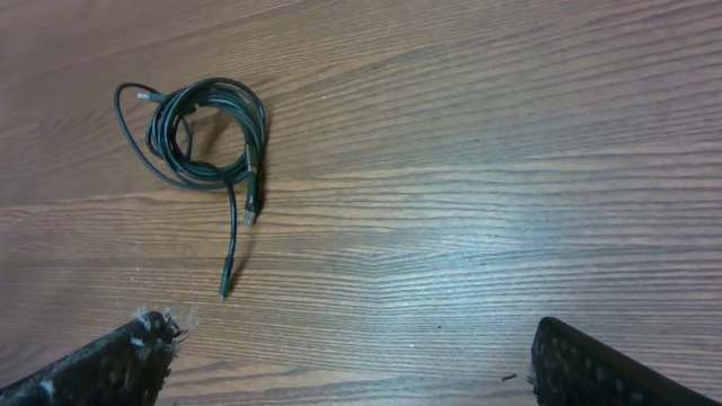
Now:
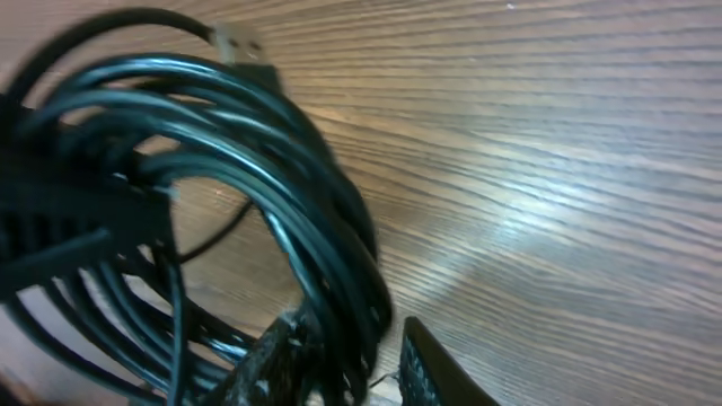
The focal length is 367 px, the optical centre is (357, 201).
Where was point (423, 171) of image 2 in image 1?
[289, 210]
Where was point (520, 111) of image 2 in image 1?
[341, 156]
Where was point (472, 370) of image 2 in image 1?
[345, 340]
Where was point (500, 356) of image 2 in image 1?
[361, 322]
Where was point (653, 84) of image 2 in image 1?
[408, 125]
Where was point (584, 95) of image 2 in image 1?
[374, 139]
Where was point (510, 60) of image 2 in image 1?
[329, 128]
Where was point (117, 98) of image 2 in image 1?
moved
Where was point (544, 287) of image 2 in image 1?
[377, 263]
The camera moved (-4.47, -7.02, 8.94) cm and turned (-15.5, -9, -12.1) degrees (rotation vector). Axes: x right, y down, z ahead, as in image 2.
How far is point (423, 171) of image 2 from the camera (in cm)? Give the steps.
In image 1: (289, 210)
Lens distortion: small
With the camera's turn undone = (289, 210) rotated by (15.5, 9, 12.1) degrees = (356, 101)
Parallax in y = 101 − 171 = -70 px
Pixels from centre = 101 − 201 = -100 px
Depth = (focal length × move down − pixels from centre × move ahead) ÷ parallax = (367 × (-7.02) − (-100) × 8.94) ÷ (-70) = (-2576.34 − (-894)) ÷ (-70) = -1682.34 ÷ (-70) = 24.0 cm
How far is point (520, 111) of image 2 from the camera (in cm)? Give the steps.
In image 1: (341, 156)
Lens distortion: small
With the camera's turn undone = (341, 156) rotated by (15.5, 9, 12.1) degrees = (422, 53)
Parallax in x = 422 − 520 = -98 px
Pixels from centre = 422 − 357 = 65 px
Depth = (focal length × move right − pixels from centre × move ahead) ÷ parallax = (367 × (-4.47) − 65 × 8.94) ÷ (-98) = (-1640.49 − 581.1) ÷ (-98) = -2221.59 ÷ (-98) = 22.7 cm
